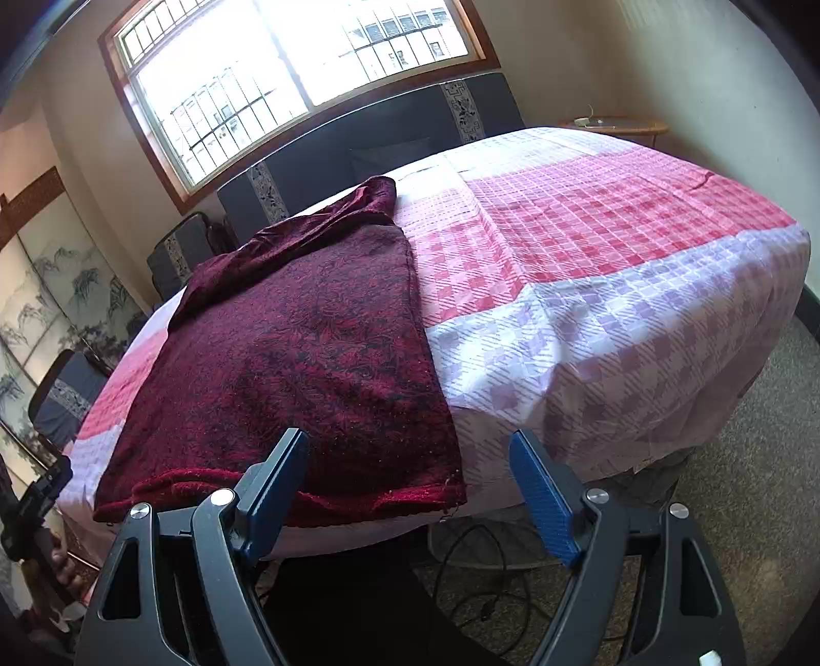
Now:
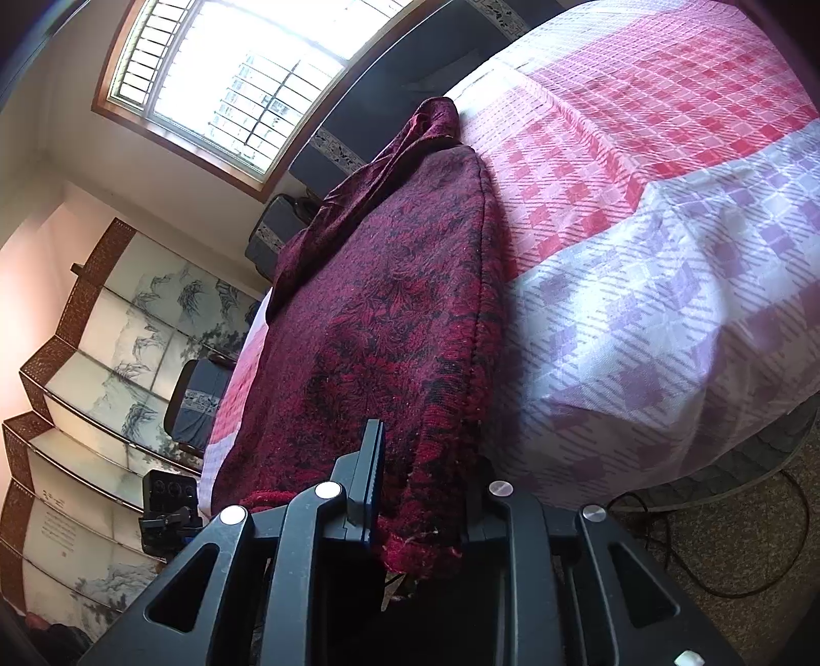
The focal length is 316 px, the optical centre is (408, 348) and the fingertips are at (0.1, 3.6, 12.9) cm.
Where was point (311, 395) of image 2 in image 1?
[237, 391]
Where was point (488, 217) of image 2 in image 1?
[412, 285]
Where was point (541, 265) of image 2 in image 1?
[441, 324]
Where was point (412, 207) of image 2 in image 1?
[344, 264]
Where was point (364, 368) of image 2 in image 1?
[292, 372]
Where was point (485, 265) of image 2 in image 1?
[416, 318]
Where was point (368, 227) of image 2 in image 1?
[295, 270]
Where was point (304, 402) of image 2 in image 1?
[231, 396]
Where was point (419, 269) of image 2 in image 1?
[351, 311]
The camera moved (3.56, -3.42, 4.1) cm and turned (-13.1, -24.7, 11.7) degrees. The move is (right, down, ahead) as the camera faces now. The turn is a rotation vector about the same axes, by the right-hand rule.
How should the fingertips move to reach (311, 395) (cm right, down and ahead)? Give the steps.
Same point in image 1: (237, 391)
Lens distortion: too large to triangulate
Estimated depth ≈ 19.1 cm
Right of the camera ≈ -6.1 cm
Down from the camera ≈ 3.0 cm
Offset = (right, down, depth) − fingertips = (-6.1, 3.0, 19.1) − (0.1, 3.6, 12.9) = (-6.2, -0.6, 6.2) cm
Is that point where the fingertips would close? no
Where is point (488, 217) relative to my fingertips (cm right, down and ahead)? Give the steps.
Same point in image 1: (412, 285)
Lens distortion: too large to triangulate
Estimated depth ≈ 15.0 cm
Right of the camera ≈ 4.1 cm
Down from the camera ≈ -6.8 cm
Offset = (right, down, depth) − fingertips = (4.1, -6.8, 15.0) − (0.1, 3.6, 12.9) = (4.0, -10.4, 2.1) cm
Is that point where the fingertips would close? no
